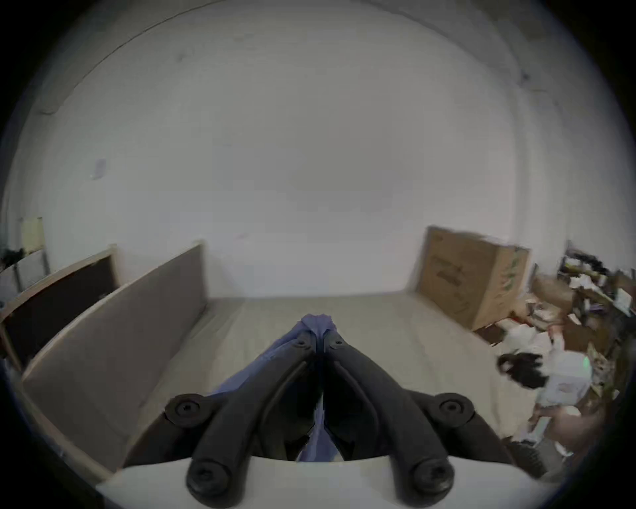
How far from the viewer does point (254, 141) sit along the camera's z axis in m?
0.904

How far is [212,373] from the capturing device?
543 mm

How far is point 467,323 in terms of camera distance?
0.805 meters

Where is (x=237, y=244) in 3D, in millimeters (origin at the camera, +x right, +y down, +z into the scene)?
(-478, -63, 1047)

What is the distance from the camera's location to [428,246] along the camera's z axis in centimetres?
122.7

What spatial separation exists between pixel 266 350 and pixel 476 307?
108.4cm

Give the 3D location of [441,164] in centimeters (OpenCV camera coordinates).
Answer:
(90.8, -67.1, 109.2)

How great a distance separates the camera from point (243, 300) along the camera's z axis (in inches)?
43.80

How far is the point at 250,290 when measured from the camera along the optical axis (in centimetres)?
113.2

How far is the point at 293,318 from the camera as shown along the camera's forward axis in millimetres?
963

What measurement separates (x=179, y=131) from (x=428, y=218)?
178.1cm

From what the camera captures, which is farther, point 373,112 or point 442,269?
point 442,269

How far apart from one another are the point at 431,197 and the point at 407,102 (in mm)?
715

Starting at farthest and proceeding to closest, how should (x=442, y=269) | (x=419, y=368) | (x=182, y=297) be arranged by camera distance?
(x=442, y=269)
(x=182, y=297)
(x=419, y=368)

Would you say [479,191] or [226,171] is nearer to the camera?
[226,171]

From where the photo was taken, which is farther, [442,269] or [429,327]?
[442,269]

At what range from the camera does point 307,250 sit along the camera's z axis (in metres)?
1.128

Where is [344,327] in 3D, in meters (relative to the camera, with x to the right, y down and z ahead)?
(0.133, 0.363, 0.903)

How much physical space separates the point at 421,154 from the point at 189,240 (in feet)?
5.344

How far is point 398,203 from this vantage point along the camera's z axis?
44.68 inches

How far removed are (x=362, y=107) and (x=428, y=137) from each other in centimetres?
52.4

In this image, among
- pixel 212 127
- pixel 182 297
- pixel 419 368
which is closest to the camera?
pixel 419 368

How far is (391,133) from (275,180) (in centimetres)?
80.5
